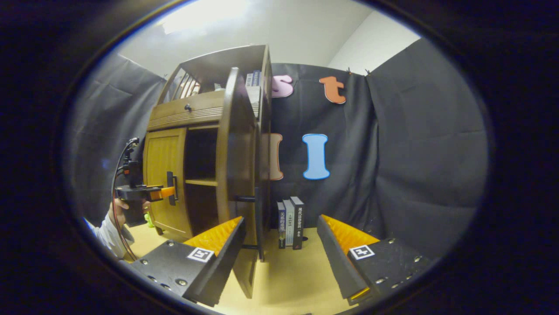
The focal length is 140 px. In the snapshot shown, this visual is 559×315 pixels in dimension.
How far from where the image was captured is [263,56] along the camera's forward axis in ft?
1.92

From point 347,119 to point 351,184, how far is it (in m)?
0.48

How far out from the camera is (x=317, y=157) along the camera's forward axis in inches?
31.81

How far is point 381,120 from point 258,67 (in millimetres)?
898

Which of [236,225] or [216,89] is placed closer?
[236,225]

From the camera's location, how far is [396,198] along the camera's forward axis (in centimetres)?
57.1

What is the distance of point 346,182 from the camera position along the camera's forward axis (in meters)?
0.79

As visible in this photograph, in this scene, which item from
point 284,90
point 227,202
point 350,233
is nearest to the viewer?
point 350,233

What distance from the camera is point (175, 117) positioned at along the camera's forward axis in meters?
0.41

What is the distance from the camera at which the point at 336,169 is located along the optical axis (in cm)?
79.9

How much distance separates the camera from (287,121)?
0.81 metres

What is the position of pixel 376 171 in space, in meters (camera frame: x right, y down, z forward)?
(0.633, 0.077, 0.767)

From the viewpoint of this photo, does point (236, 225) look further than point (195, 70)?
No

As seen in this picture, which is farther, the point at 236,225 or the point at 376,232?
the point at 376,232

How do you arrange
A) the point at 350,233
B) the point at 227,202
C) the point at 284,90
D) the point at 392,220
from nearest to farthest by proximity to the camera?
the point at 350,233 < the point at 227,202 < the point at 392,220 < the point at 284,90

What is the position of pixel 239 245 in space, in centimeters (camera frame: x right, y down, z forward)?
(-3.9, 9.3, 10.9)

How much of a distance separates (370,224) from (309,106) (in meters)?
1.00

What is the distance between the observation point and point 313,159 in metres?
0.81

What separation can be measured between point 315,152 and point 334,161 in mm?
133

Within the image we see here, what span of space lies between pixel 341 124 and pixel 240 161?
2.678 ft

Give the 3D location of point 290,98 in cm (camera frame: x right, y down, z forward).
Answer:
(6.4, -45.4, 82.1)

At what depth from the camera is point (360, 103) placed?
0.82m

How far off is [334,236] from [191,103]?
60.1cm
